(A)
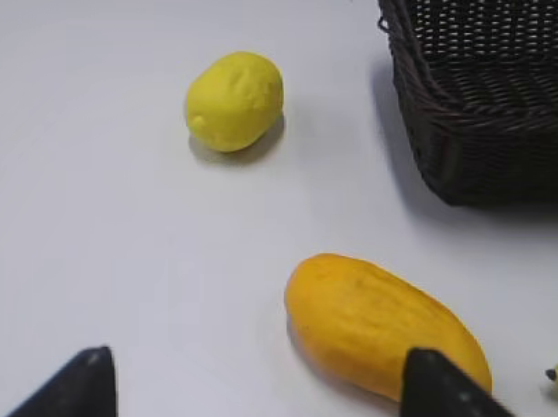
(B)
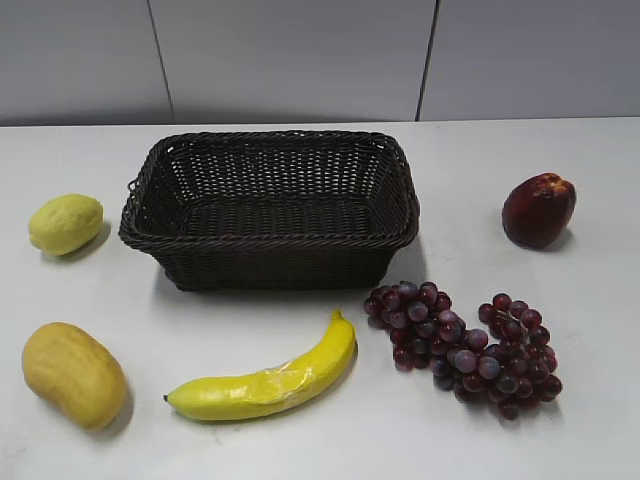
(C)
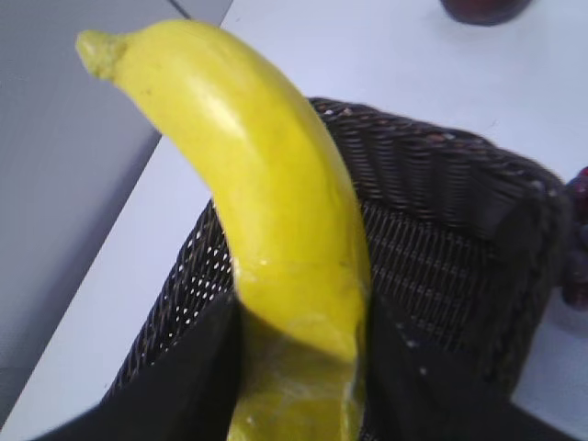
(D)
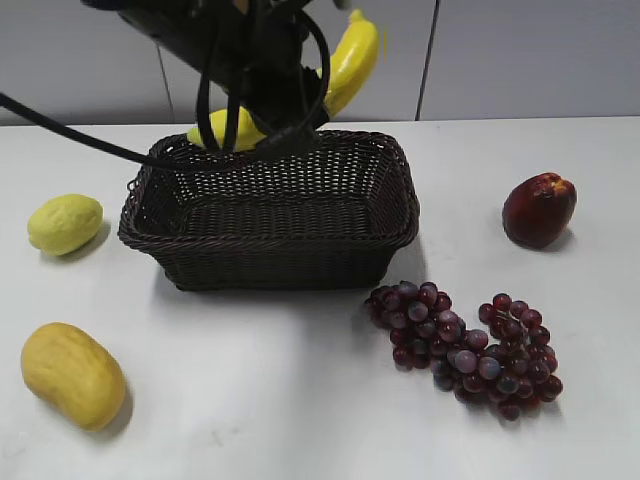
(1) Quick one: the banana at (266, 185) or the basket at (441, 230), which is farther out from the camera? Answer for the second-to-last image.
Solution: basket
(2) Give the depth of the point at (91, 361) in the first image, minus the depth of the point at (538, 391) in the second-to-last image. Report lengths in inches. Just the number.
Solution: -6.5
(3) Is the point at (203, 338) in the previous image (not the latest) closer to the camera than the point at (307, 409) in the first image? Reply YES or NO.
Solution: YES
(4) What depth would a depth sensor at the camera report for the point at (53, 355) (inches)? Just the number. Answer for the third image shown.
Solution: 17.0
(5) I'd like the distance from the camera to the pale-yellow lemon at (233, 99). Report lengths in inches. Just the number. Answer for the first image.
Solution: 17.3
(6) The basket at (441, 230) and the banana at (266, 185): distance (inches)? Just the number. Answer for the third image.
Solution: 9.3
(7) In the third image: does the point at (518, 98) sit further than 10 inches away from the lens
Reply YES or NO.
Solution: YES
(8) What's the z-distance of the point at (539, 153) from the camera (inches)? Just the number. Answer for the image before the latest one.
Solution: 12.3
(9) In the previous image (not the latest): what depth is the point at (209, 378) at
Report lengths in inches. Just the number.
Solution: 3.2
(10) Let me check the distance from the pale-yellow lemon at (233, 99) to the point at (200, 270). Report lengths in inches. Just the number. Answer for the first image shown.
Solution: 4.5
